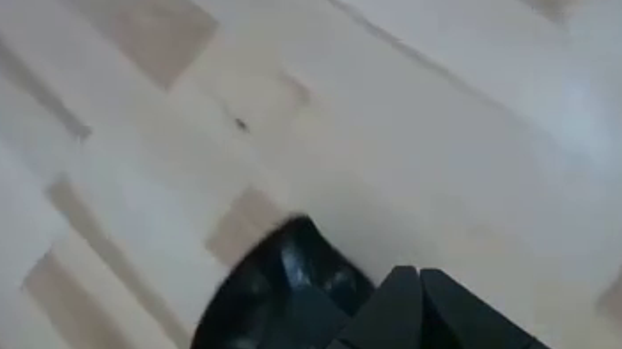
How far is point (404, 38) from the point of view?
0.272 metres

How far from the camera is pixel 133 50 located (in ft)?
1.116

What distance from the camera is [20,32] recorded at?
38.3 cm

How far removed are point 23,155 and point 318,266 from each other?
8.40 inches

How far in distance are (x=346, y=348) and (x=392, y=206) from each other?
0.605 ft

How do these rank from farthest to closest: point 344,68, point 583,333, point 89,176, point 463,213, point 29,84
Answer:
point 29,84
point 89,176
point 344,68
point 463,213
point 583,333

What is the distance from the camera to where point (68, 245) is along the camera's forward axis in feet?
1.062

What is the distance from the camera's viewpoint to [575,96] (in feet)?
0.765

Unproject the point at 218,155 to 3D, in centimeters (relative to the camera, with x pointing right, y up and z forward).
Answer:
(-4.6, 1.0, 29.9)

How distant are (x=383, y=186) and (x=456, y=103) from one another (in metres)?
0.049

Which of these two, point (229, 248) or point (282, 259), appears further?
point (229, 248)

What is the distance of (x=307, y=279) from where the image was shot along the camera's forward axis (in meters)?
0.234

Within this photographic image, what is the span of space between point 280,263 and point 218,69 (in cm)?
12.1

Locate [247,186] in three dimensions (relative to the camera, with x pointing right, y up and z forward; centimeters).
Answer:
(-3.0, -0.6, 28.7)

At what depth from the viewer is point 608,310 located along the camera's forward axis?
0.683 ft

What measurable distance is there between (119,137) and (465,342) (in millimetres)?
287

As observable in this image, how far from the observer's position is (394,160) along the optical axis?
259 mm

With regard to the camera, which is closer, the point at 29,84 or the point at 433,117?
the point at 433,117

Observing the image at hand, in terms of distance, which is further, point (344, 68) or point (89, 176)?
point (89, 176)

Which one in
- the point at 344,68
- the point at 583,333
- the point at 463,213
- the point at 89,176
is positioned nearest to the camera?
the point at 583,333

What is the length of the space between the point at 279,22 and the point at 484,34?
107 millimetres

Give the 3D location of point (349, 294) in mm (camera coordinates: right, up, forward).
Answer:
(16, -47, 225)

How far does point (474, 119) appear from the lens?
0.815 feet
